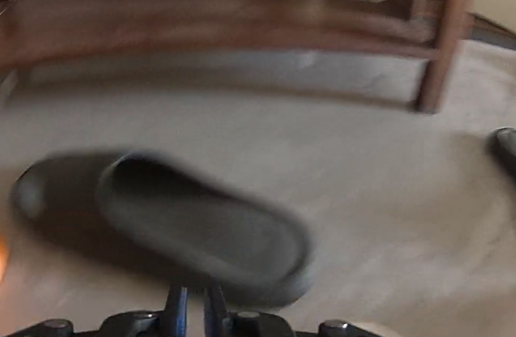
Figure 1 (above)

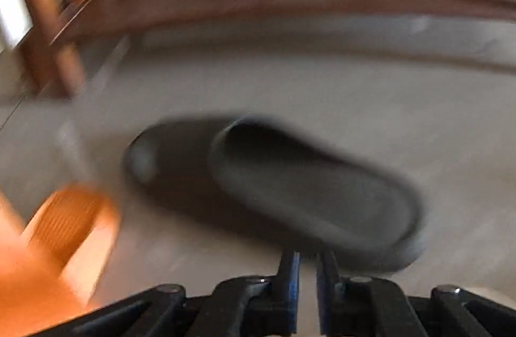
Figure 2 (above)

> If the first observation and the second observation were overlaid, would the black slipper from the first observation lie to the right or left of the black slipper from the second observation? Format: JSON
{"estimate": "left"}
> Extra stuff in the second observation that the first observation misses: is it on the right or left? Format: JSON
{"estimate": "left"}
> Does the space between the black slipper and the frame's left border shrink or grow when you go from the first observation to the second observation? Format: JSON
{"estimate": "grow"}
